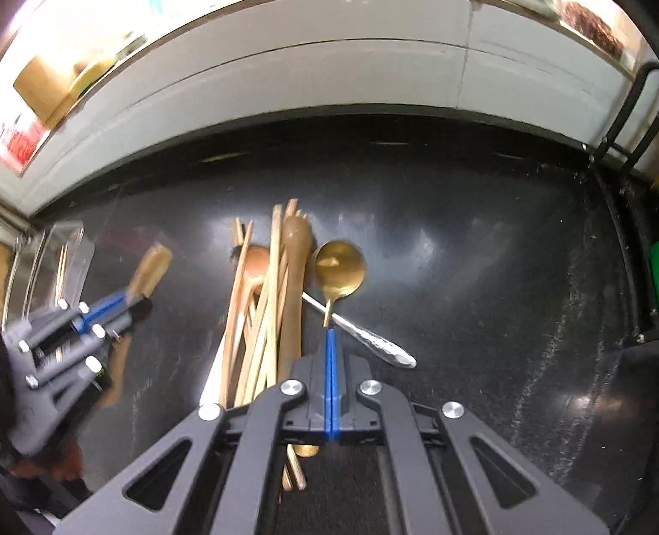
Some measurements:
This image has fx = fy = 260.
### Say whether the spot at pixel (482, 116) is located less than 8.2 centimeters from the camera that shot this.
no

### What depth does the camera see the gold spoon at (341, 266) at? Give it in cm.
approximately 20 centimeters

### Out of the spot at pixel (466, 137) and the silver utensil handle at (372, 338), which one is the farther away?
the spot at pixel (466, 137)

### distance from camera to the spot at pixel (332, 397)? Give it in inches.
approximately 3 inches

